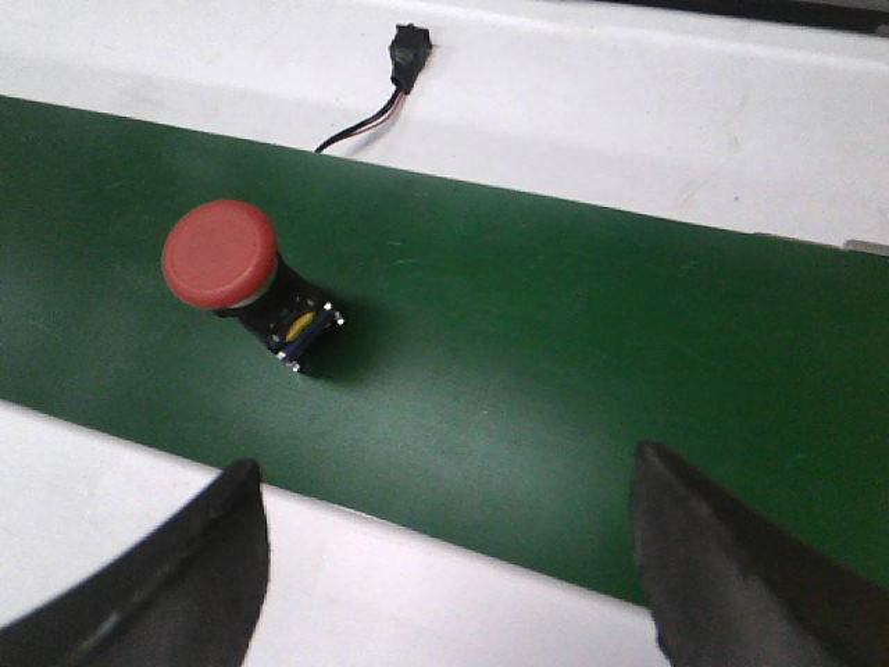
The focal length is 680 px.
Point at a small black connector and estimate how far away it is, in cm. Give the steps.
Pixel: (411, 45)
Endpoints: (389, 52), (424, 64)
Size in the image = √((424 − 389)² + (64 − 52)²) = 37 px
Actual size ≈ 2.2 cm
Distance = focal length × actual size ÷ size in the image = 680 × 2.2 ÷ 37 = 40.4 cm
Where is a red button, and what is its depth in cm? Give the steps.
Pixel: (220, 250)
Endpoints: (163, 254), (275, 254)
Size in the image = 275 − 163 = 112 px
Actual size ≈ 3.6 cm
Distance = focal length × actual size ÷ size in the image = 680 × 3.6 ÷ 112 = 21.9 cm
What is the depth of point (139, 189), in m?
0.33
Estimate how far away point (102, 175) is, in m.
0.33
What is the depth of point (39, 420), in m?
0.37
